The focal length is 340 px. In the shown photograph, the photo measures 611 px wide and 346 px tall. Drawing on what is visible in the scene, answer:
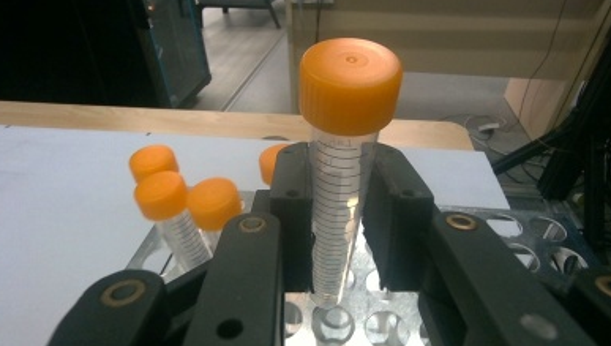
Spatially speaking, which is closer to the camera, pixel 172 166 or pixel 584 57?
pixel 172 166

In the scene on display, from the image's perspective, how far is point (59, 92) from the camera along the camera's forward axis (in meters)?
1.321

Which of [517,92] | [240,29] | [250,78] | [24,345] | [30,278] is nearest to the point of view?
[24,345]

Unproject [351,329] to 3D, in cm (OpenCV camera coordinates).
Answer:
(2.0, 6.8, 14.9)

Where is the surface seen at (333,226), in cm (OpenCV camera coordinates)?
(0.8, 1.4, 9.2)

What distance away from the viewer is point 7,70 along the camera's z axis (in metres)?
1.204

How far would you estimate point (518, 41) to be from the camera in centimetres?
129.7

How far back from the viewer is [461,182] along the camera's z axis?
33.6 cm

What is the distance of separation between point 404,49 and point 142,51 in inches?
42.51

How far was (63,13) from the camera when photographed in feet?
3.891

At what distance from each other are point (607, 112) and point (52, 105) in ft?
4.677

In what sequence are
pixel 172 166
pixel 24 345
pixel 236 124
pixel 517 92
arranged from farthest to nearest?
pixel 517 92
pixel 236 124
pixel 24 345
pixel 172 166

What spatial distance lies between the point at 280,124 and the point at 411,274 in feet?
1.357

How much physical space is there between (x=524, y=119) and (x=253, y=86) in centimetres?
155.7

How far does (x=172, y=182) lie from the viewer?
14.5cm

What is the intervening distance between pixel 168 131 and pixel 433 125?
0.362m

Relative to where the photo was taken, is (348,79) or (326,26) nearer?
(348,79)

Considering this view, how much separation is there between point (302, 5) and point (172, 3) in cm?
66.0

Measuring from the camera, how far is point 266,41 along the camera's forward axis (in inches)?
116.23

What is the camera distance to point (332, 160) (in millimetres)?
76

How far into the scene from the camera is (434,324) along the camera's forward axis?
0.072 meters

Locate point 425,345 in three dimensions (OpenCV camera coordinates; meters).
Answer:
(0.050, 0.072, 0.142)

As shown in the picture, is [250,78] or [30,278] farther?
[250,78]
